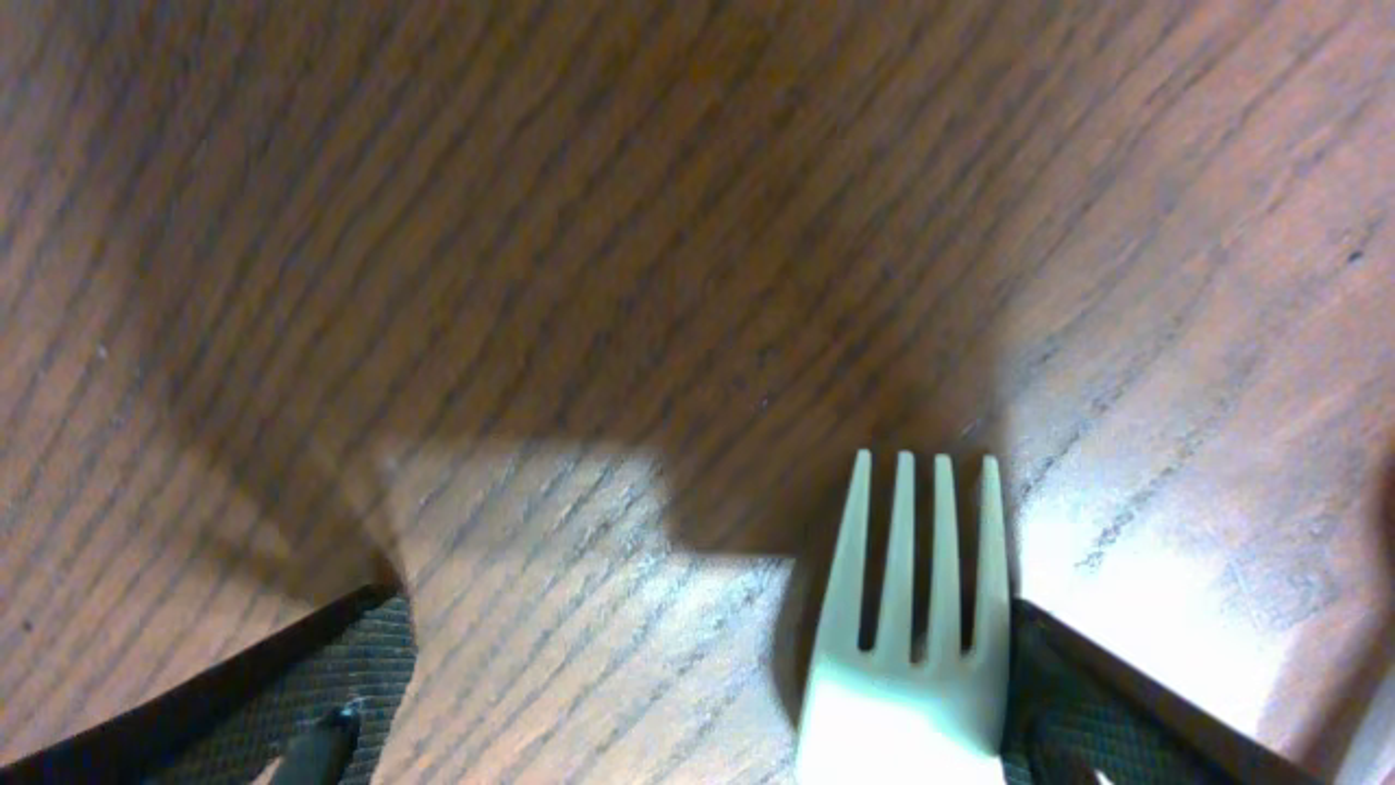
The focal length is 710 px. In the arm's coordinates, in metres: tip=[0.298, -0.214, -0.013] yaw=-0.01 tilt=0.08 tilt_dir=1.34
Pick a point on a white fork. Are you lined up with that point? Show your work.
White fork: pixel (903, 718)
Spot straight below the gripper: (689, 641)
Offset right in the image ~ 0.026 m
Offset up in the image ~ -0.004 m
Image right, in the arm's axes = (cos(yaw), sin(yaw)) = (cos(-0.01), sin(-0.01)) = (1.000, -0.010)
Image up, in the arm's axes = (-sin(yaw), cos(yaw)) = (0.010, 1.000)
Move = offset right * image right + offset up * image up = 0.026 * (1.000, -0.010) + (-0.004) * (0.010, 1.000) = (0.026, -0.004) m
Target = tip + move = (0.298, -0.214) + (0.026, -0.004) = (0.324, -0.218) m
Distance to move = sqrt(0.026**2 + (-0.004)**2) = 0.026 m
Lined up (within 0.02 m)? 0.026 >= 0.02, so no
